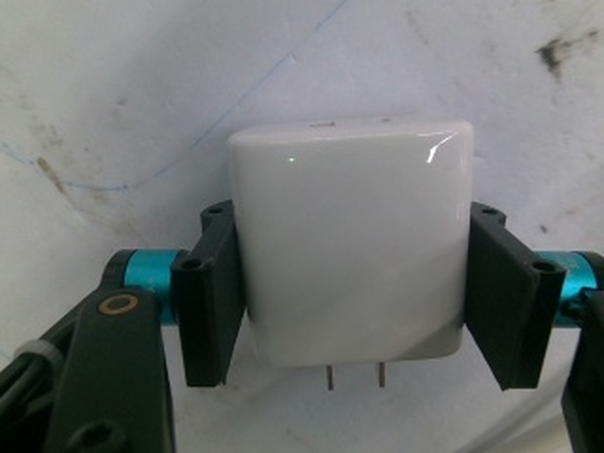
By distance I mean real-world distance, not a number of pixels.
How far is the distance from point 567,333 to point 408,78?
3.02 inches

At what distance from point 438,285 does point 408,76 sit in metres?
0.05

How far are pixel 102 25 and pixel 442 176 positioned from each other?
0.08 meters

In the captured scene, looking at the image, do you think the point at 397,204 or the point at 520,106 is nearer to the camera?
the point at 397,204

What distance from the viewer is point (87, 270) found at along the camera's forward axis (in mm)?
114

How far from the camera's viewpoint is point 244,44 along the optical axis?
95mm

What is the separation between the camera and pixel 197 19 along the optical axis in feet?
0.31

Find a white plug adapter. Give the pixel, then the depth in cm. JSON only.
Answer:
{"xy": [350, 234], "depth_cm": 7.0}

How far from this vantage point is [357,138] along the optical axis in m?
0.07

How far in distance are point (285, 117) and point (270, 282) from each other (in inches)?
1.78

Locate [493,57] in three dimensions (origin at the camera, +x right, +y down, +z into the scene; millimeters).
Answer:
(45, -39, 94)

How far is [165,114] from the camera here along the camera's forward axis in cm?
10.1

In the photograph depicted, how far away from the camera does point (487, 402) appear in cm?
12.4

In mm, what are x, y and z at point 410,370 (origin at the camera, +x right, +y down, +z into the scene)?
(32, 43, 121)

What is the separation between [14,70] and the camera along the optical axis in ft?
0.32

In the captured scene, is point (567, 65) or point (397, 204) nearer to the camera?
point (397, 204)

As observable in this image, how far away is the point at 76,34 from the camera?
0.314ft

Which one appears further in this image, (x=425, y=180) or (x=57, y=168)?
(x=57, y=168)
